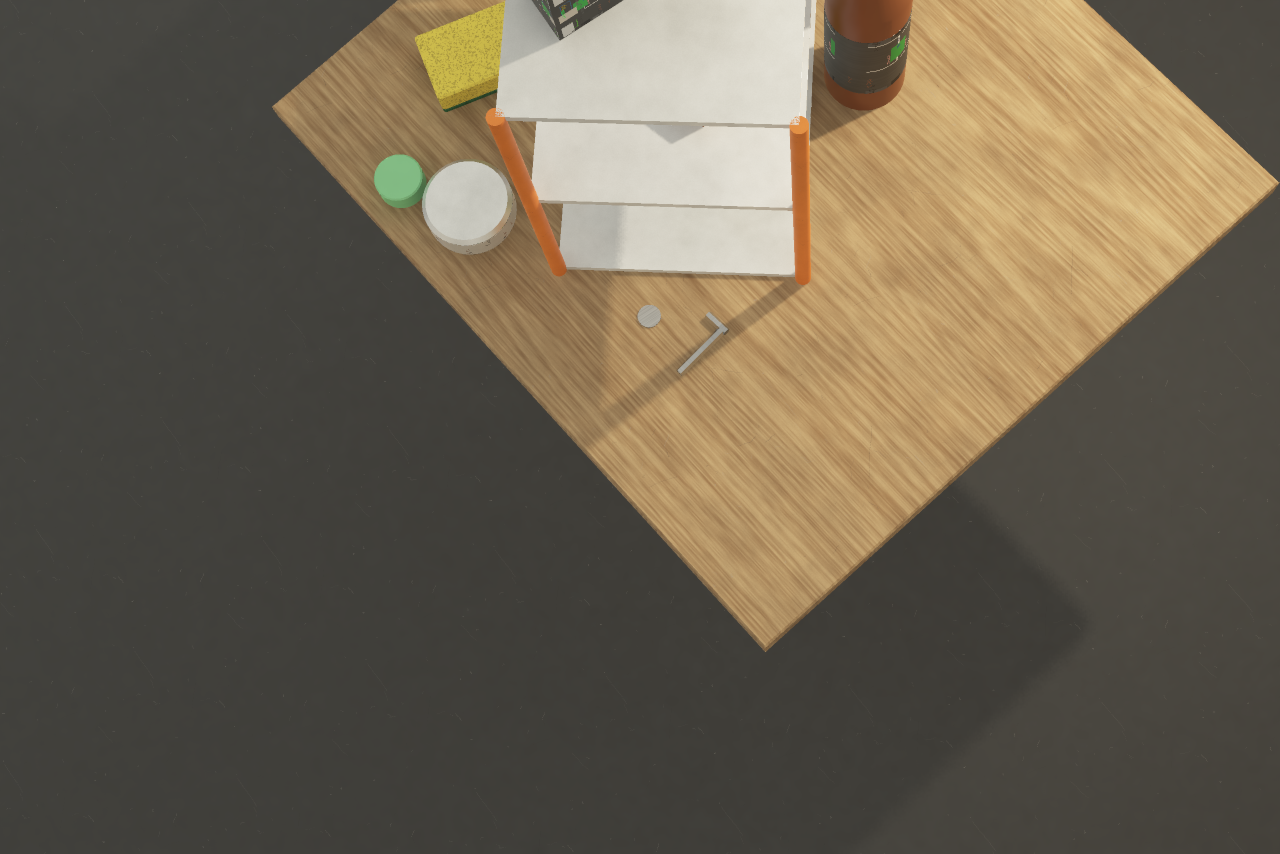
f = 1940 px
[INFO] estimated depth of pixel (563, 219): 1.81 m
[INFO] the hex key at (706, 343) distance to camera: 1.77 m
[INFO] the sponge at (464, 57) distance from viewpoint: 1.83 m
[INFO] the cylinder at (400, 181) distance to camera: 1.82 m
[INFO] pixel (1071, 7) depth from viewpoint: 1.82 m
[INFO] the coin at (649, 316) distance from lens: 1.79 m
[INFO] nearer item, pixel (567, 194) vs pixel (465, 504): pixel (567, 194)
